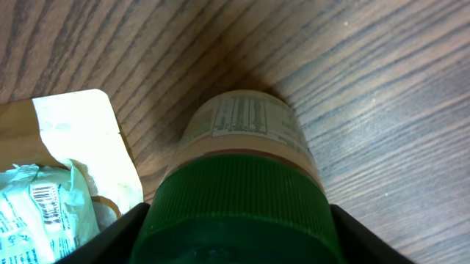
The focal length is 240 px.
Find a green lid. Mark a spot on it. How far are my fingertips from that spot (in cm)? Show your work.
Where the fingertips would meet: at (233, 216), depth ≈ 9.5 cm
Green lid: at (239, 212), depth ≈ 5.9 cm
Ahead = object depth − fingertip depth = 5.9 − 9.5 = -3.6 cm
Right of the fingertips ≈ 0.2 cm
Down from the fingertips ≈ -1.4 cm
Total distance = √(ahead² + right² + down²) = √((-3.6)² + 0.2² + (-1.4)²) = 3.9 cm
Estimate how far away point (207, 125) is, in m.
0.10
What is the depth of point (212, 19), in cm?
11.1
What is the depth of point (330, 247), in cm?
6.2
